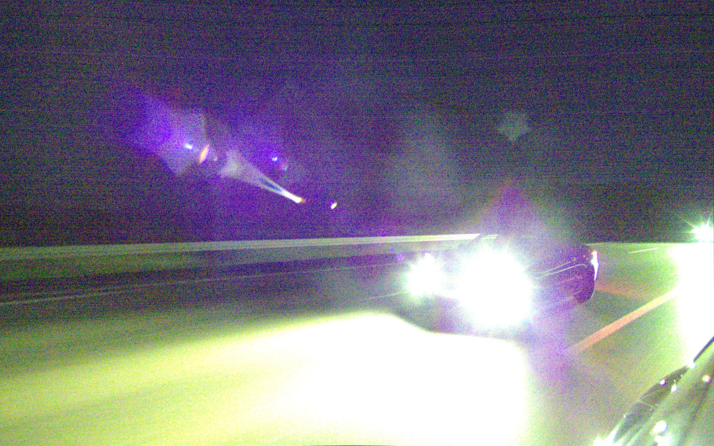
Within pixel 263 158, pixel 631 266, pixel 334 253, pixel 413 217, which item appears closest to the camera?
pixel 631 266

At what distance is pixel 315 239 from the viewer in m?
15.8

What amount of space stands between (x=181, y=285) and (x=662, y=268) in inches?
566

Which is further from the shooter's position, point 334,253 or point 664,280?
point 334,253

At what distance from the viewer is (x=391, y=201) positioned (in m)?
22.3

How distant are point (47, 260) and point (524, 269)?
1251cm

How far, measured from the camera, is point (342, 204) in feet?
62.6

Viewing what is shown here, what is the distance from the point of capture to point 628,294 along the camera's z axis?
25.4ft

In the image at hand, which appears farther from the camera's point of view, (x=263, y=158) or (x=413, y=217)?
(x=413, y=217)

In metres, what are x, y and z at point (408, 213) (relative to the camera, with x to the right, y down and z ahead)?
(3.44, -0.59, 24.56)

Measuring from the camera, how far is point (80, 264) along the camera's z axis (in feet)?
35.7

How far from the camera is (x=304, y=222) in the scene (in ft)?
59.8

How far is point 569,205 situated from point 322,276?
72.0m

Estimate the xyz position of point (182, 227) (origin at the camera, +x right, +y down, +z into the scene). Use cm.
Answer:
(-776, 19, 1630)

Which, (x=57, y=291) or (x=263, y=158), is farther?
(x=263, y=158)

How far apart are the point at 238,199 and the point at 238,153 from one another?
2.77 meters

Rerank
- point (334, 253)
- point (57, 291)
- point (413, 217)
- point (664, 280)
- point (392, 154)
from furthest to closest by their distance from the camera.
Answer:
1. point (413, 217)
2. point (392, 154)
3. point (334, 253)
4. point (664, 280)
5. point (57, 291)

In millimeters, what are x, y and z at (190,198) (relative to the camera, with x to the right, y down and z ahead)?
(-7568, -1065, 16621)

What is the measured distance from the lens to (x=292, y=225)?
19.0 metres

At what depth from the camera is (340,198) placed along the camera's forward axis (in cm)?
1880

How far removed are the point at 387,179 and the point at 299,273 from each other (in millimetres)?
15036

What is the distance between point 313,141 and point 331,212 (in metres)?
3.68

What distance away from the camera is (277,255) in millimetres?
14792
